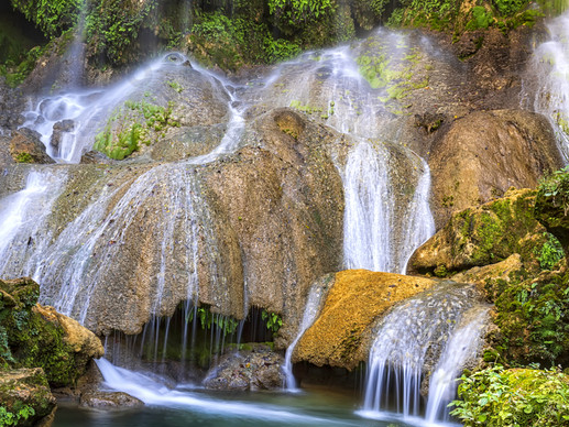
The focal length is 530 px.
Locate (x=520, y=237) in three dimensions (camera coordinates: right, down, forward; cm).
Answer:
(456, 46, 1015)

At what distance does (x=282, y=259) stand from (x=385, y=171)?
4.09 m

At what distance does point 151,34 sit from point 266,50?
5218 mm

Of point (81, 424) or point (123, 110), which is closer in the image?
point (81, 424)

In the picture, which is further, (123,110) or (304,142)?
(123,110)

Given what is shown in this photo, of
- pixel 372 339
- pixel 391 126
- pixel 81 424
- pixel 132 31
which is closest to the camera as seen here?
pixel 81 424

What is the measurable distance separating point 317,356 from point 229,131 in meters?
7.24

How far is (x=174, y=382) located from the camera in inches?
377

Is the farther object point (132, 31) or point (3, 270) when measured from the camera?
point (132, 31)

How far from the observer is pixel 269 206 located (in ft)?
37.5

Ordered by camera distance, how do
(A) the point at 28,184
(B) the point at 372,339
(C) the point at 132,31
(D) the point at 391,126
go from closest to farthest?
(B) the point at 372,339 < (A) the point at 28,184 < (D) the point at 391,126 < (C) the point at 132,31

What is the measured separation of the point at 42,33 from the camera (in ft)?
83.8

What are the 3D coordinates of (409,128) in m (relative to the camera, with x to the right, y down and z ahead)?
(3.78, -2.57, 15.90)

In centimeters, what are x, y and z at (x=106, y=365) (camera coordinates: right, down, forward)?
(-309, 264, 919)

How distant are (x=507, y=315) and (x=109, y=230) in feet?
23.5

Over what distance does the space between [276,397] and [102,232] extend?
4.53 meters

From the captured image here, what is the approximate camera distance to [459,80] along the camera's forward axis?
18.3 m

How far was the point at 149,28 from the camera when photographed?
71.8 feet

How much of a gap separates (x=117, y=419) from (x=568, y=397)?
6007mm

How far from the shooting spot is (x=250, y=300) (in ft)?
33.7

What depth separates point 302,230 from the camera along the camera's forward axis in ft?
37.9

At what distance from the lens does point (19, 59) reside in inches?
984

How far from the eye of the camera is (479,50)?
18992 mm
